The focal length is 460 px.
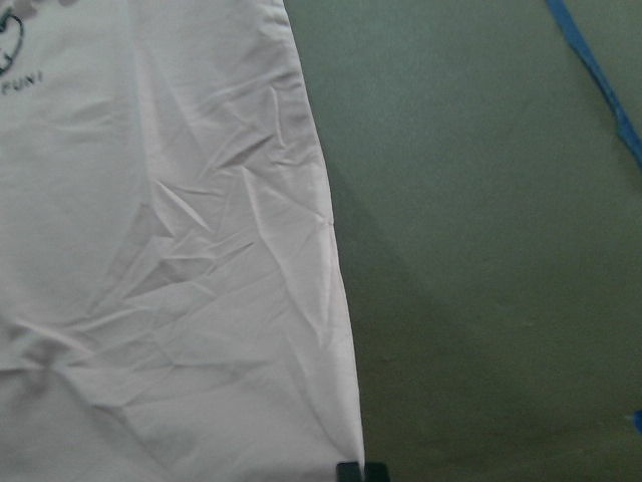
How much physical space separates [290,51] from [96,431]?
0.259 meters

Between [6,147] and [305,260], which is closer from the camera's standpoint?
[305,260]

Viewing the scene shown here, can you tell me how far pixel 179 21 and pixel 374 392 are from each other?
0.943 feet

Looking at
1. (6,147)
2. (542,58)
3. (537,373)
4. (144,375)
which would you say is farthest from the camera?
(6,147)

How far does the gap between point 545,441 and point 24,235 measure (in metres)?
0.324

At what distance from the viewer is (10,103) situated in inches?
13.29

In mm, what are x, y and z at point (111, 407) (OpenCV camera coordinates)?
(-116, 92, 255)

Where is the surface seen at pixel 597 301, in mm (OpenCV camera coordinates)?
(139, 31, 234)

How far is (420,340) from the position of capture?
242 millimetres

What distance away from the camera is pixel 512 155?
0.265 meters

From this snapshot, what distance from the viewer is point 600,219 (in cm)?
24.6

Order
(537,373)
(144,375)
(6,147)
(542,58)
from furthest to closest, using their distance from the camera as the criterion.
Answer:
(6,147)
(542,58)
(144,375)
(537,373)

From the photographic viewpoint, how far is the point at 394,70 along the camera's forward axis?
29.5cm

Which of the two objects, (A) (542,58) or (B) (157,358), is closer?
(B) (157,358)

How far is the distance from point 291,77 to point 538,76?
0.152 m

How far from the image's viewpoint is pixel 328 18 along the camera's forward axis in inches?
12.44

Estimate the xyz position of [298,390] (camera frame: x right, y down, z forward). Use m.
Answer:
(-0.012, 0.076, 0.236)

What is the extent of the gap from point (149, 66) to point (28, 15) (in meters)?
0.130

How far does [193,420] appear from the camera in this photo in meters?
0.245

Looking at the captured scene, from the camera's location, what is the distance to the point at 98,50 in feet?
1.104

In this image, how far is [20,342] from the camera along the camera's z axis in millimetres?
276

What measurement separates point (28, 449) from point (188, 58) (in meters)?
0.261
